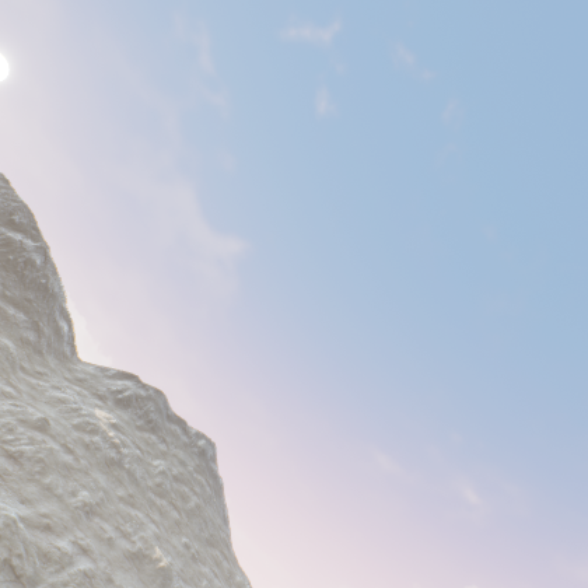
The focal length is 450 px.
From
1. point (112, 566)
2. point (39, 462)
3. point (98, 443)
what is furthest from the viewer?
point (98, 443)

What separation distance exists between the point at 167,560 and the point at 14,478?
1052 inches

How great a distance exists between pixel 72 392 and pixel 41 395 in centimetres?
1111

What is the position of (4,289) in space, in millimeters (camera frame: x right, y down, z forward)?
(-49247, -681, 79714)

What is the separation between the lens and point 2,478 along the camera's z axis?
1715 inches

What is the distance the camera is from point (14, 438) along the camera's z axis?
51.4 m

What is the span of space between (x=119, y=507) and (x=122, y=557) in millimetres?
11702

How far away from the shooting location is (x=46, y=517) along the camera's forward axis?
4399cm

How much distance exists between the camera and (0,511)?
3630cm

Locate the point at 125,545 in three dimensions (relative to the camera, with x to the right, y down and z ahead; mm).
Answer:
(-20139, 30398, 54972)

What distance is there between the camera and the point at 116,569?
47.8m

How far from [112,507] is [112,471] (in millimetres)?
9856

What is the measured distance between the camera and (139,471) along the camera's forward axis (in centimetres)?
7886

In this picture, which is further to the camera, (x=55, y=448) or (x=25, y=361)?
(x=25, y=361)

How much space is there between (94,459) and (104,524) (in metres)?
14.2

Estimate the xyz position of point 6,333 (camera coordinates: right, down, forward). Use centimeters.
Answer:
(-4554, 650, 7400)

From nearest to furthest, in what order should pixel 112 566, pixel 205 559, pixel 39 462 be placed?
pixel 112 566, pixel 39 462, pixel 205 559

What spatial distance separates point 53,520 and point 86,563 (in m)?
5.34

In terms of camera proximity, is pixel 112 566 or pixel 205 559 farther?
pixel 205 559

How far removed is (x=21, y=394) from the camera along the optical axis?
213ft

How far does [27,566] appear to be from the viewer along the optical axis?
3463 centimetres

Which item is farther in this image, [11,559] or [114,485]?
[114,485]

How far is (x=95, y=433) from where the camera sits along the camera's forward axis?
2872 inches
